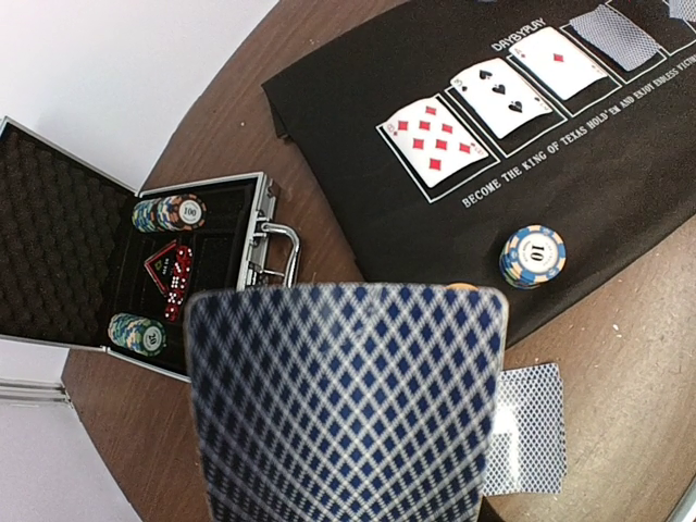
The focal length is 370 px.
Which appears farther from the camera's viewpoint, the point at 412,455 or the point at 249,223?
the point at 249,223

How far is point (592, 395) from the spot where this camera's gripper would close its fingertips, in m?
0.21

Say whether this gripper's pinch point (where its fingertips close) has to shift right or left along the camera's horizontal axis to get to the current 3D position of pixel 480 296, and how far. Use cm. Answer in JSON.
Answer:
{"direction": "right", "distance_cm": 1.7}

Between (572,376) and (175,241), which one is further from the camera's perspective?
(175,241)

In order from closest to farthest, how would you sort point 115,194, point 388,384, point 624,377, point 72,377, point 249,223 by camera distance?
1. point 388,384
2. point 624,377
3. point 249,223
4. point 115,194
5. point 72,377

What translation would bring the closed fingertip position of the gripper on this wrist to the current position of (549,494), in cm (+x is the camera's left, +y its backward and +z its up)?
(-13.7, -11.3, -10.9)

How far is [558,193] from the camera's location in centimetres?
25.4

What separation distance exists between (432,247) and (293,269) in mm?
123

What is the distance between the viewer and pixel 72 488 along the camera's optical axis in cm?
34.7

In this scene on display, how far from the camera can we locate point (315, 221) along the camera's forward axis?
0.33 metres

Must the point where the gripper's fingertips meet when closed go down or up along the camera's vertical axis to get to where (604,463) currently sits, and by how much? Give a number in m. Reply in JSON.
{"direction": "down", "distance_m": 0.086}

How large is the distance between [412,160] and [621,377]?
240 mm

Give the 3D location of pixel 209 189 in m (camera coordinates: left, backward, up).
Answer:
(0.159, -0.361, 0.087)

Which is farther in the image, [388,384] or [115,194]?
[115,194]

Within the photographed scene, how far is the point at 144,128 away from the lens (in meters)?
0.43

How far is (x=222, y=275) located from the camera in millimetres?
348

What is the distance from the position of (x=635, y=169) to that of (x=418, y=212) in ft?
0.62

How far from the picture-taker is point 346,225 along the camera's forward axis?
0.30 m

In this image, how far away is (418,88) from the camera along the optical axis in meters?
0.32

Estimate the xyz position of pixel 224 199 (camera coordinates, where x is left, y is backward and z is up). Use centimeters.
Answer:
(14.0, -36.1, 7.5)

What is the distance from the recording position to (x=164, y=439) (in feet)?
1.12

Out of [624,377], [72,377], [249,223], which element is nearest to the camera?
[624,377]

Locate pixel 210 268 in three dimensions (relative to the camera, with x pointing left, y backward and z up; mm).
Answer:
(153, -357, 4)

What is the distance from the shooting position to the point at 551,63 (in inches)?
10.91

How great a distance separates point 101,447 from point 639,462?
23.78 inches

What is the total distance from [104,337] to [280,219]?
0.858ft

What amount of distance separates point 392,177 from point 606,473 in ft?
0.96
